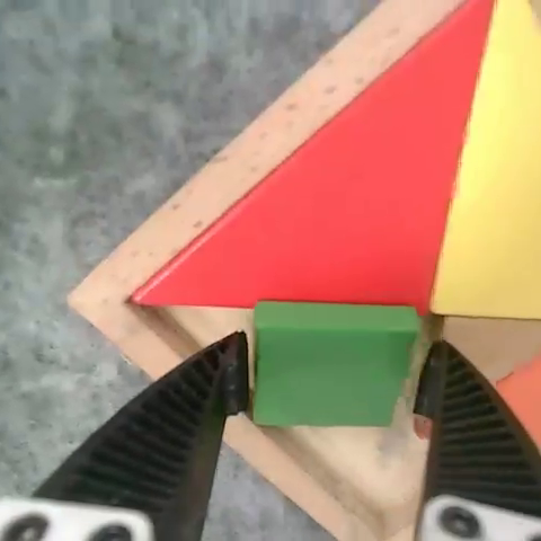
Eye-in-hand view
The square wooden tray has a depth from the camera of 11 centimetres.
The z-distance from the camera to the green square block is 12 centimetres.
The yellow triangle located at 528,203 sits 11 centimetres from the camera.
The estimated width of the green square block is 4 centimetres.
